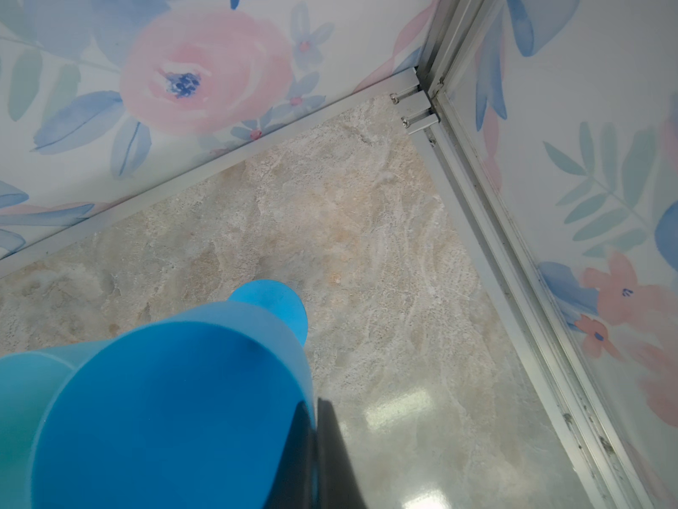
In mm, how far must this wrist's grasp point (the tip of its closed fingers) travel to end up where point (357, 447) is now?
220

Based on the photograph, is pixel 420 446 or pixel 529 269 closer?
pixel 420 446

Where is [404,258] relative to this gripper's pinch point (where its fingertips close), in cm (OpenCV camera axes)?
(7.4, -4.7, 20.3)

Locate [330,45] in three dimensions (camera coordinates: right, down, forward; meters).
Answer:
(-0.009, -0.180, 0.262)

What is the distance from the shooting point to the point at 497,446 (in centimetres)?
27.8

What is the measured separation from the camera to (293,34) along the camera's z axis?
9.15 inches

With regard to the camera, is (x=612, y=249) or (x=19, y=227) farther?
(x=19, y=227)

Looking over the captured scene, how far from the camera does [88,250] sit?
0.954ft

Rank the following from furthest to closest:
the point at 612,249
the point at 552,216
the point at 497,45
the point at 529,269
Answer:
the point at 529,269 → the point at 552,216 → the point at 497,45 → the point at 612,249

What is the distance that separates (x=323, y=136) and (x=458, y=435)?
0.309 m

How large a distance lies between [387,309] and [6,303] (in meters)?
0.416

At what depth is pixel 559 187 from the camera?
27.5 cm

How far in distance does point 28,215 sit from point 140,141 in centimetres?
15.0

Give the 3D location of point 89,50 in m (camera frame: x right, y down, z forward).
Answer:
(-0.165, -0.126, 0.173)

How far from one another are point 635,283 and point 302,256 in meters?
0.277

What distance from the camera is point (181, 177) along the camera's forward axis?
12.23 inches

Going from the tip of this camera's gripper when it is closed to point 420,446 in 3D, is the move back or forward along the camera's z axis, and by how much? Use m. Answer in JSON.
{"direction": "forward", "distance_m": 0.182}

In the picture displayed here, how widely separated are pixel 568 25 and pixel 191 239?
357mm

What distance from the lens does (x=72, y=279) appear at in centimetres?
28.7

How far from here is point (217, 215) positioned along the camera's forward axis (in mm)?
298

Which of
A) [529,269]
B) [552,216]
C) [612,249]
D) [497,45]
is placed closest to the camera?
[612,249]

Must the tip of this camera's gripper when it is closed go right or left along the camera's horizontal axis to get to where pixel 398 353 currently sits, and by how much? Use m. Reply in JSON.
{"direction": "right", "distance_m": 0.066}

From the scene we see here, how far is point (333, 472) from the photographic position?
62mm

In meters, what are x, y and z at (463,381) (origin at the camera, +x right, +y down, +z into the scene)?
(0.117, 0.114, 0.284)

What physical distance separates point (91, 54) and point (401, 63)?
0.964ft

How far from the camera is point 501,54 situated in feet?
0.902
